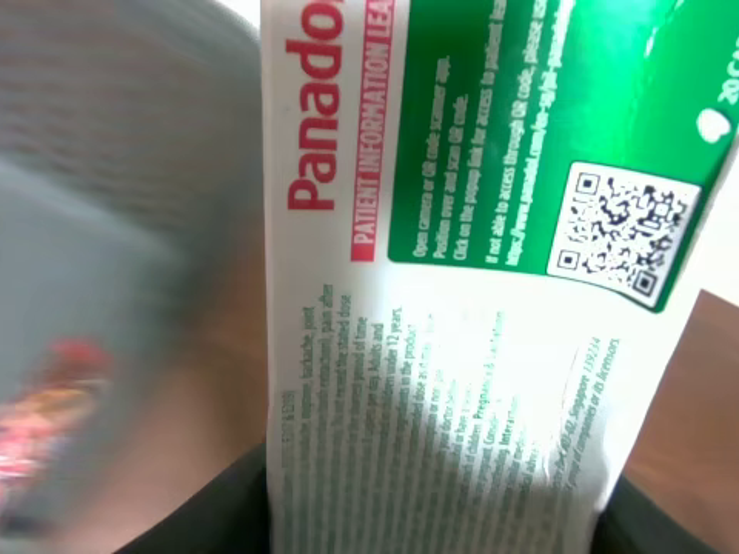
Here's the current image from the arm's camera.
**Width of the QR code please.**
0.014 meters.

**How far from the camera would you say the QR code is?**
0.055 meters.

